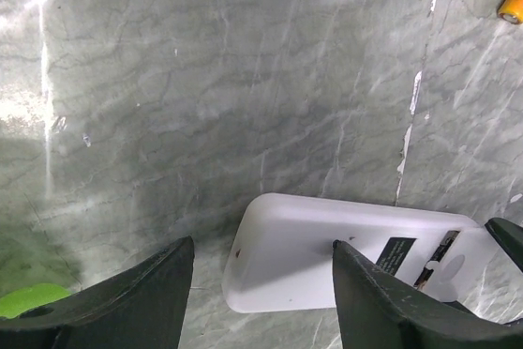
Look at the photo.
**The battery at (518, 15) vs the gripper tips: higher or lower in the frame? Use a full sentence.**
In the frame, the battery at (518, 15) appears higher than the gripper tips.

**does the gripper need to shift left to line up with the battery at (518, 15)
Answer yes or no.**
No

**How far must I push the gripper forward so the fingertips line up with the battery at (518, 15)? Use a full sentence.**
For the fingertips to be even with the battery at (518, 15), the arm must advance 5.9 cm.

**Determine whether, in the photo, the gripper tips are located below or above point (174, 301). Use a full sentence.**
The gripper tips appear above point (174, 301) in the photo.

